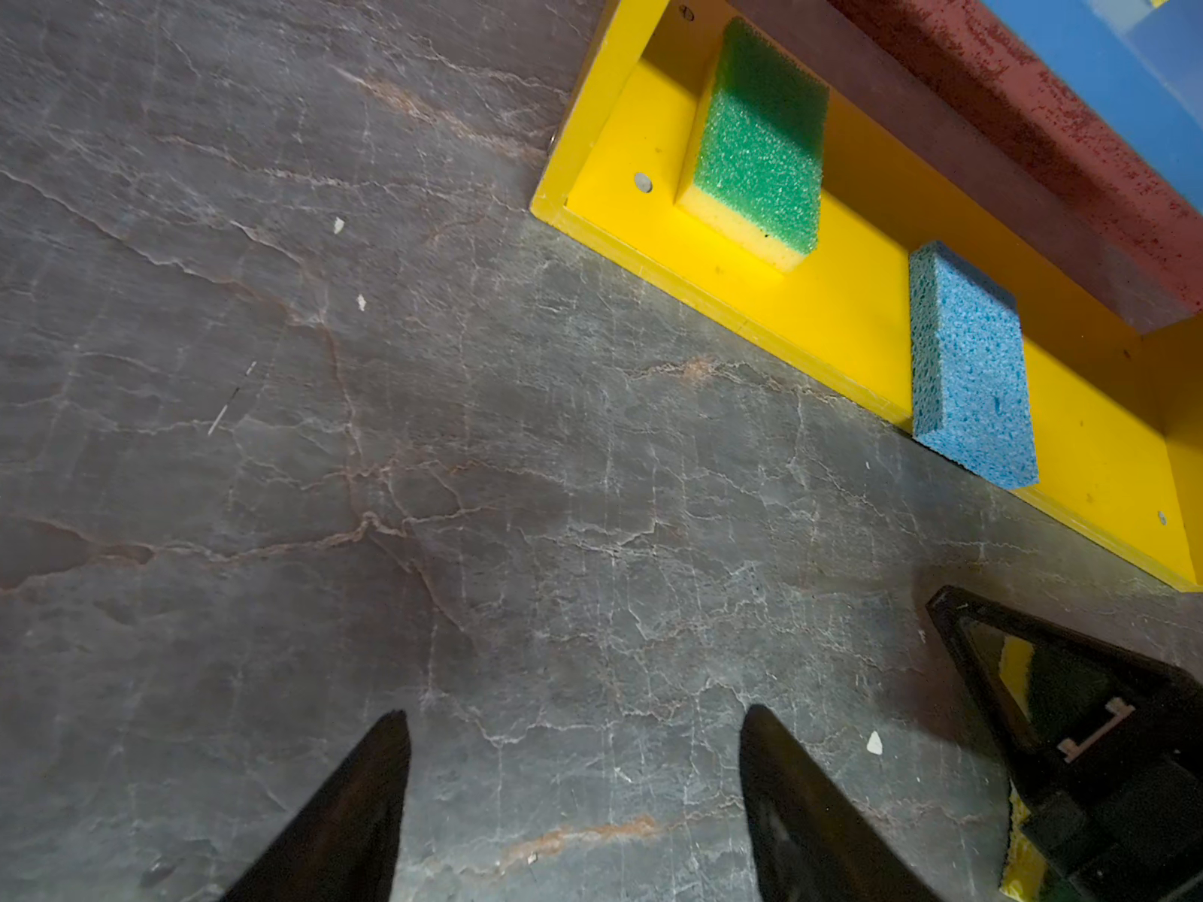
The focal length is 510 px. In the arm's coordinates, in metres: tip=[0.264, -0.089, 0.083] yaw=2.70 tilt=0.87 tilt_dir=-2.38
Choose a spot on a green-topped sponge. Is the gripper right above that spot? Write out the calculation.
Green-topped sponge: at (758, 149)
Where the gripper would land: (475, 698)
Offset right in the image ≈ 0.114 m
Offset up in the image ≈ 0.221 m
Image right, in the arm's axes = (cos(yaw), sin(yaw)) = (cos(2.70), sin(2.70)) = (-0.904, 0.427)
Image up, in the arm's axes = (-sin(yaw), cos(yaw)) = (-0.427, -0.904)
Move = offset right · image right + offset up · image up = 0.114 · (-0.904, 0.427) + 0.221 · (-0.427, -0.904) = (-0.197, -0.151) m
Goal = tip + move = (0.264, -0.089) + (-0.197, -0.151) = (0.067, -0.240) m
Distance to move = √((-0.197)² + (-0.151)²) = 0.248 m
Lined up (within 0.02 m)? 0.248 ≥ 0.02, so no
